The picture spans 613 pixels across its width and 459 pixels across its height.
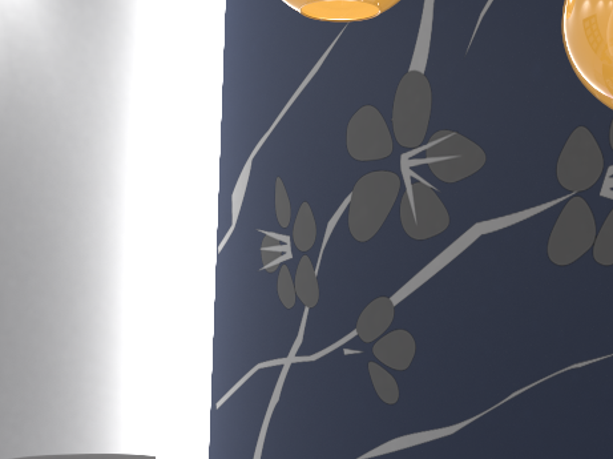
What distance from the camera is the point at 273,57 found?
5.30m

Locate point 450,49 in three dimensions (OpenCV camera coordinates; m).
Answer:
(0.53, -0.67, 4.41)

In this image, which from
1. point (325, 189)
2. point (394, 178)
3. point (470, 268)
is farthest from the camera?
point (325, 189)

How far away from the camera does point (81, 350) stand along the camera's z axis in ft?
17.8

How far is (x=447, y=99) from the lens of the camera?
4.40m

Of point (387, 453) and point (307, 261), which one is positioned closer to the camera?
point (387, 453)

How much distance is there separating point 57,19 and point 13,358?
5.20 ft

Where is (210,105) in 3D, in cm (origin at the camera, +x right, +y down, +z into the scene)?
(-48, -63, 593)

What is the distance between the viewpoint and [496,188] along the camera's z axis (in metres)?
4.18

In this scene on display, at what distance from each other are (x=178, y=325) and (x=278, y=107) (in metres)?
1.24

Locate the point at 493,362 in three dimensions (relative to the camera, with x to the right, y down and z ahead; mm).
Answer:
(641, 456, 4125)

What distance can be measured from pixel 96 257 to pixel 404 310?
5.54 ft

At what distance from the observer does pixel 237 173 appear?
5.46 meters

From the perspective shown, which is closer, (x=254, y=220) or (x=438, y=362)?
(x=438, y=362)

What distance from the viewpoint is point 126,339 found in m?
5.57

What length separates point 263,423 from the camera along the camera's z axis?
5.14 metres

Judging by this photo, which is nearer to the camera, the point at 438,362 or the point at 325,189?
the point at 438,362

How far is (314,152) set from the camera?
501 cm

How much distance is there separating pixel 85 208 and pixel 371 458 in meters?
1.84

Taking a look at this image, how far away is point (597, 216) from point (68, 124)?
2626mm

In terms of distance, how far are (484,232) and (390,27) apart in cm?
99

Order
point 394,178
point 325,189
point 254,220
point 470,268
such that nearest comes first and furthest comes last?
point 470,268
point 394,178
point 325,189
point 254,220

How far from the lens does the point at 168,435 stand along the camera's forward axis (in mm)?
5684
